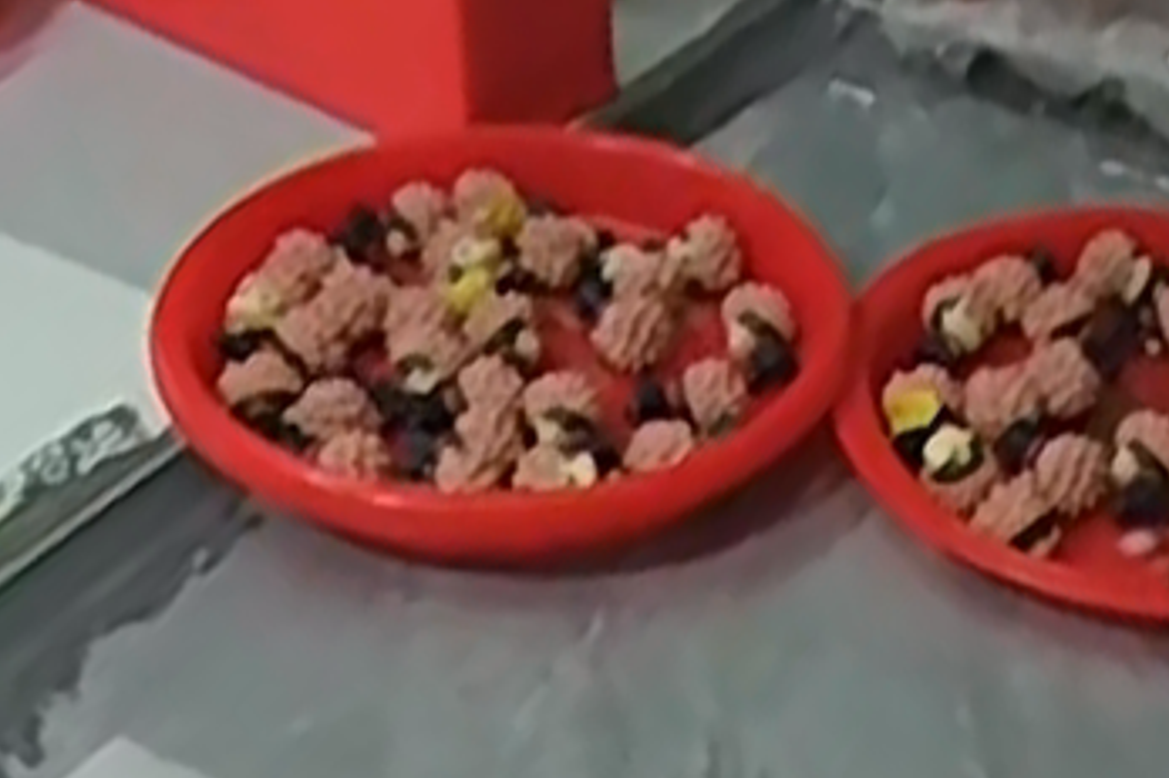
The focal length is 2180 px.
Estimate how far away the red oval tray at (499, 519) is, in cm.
60.2
